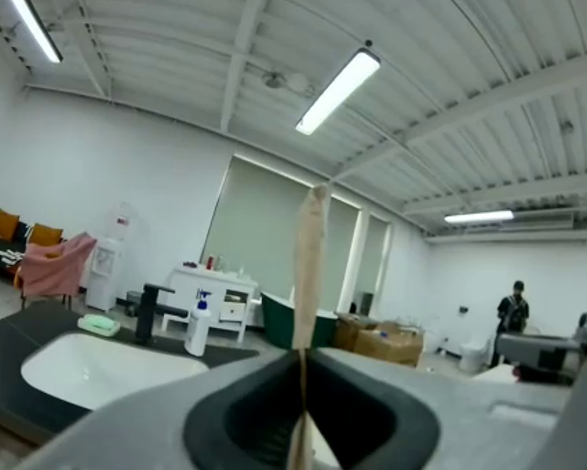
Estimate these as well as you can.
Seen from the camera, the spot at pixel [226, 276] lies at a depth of 2547 millimetres.
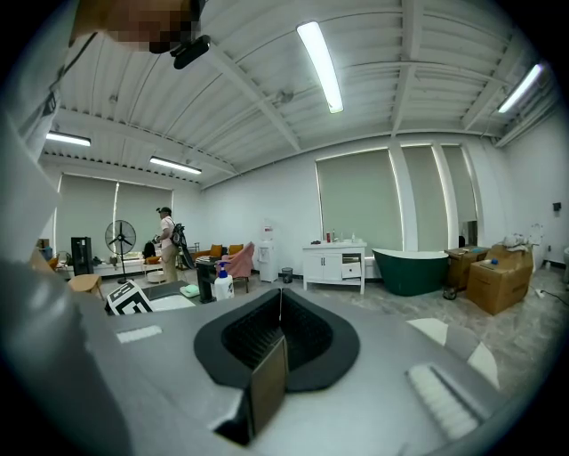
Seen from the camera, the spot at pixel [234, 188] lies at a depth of 3672 millimetres.
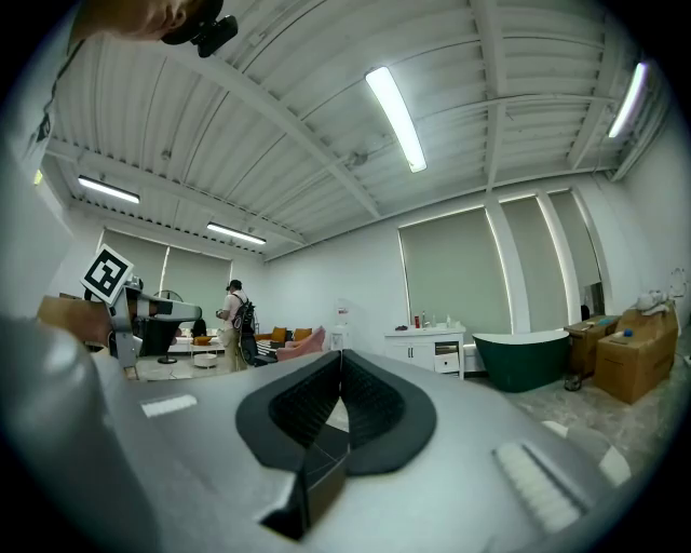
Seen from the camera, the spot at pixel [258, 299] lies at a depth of 4442 millimetres.
